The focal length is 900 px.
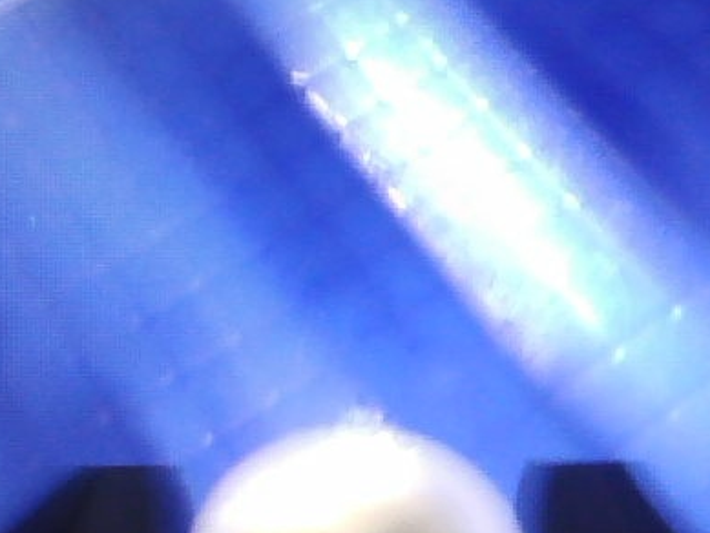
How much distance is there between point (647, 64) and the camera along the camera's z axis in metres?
0.307

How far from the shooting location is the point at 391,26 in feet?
1.052

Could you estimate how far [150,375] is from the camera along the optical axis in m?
0.264

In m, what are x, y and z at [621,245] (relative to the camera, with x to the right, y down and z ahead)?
(0.082, -0.007, 0.279)

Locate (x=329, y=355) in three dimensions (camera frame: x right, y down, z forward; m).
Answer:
(-0.008, 0.026, 0.267)

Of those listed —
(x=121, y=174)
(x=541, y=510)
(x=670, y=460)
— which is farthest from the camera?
(x=121, y=174)

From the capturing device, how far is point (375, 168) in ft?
0.968

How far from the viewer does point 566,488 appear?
0.102 meters

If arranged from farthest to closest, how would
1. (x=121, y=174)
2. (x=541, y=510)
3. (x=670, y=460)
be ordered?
(x=121, y=174), (x=670, y=460), (x=541, y=510)

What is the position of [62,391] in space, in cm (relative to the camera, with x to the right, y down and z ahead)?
(-8.5, 3.7, 26.2)

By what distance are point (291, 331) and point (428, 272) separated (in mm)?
46

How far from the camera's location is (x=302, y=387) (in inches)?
10.37

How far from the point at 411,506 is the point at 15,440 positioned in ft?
0.555

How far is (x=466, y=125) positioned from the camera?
0.302m

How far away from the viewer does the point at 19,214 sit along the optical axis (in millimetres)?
288

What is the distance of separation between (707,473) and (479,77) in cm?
14.6

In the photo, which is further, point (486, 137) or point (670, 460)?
point (486, 137)

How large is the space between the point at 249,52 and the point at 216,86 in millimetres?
18

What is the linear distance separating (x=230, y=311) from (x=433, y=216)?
7.1 centimetres

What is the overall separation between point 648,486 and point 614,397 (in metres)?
0.026

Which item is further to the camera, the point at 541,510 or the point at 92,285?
the point at 92,285

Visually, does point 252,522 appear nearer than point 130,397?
Yes

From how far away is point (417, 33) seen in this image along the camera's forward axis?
319 millimetres
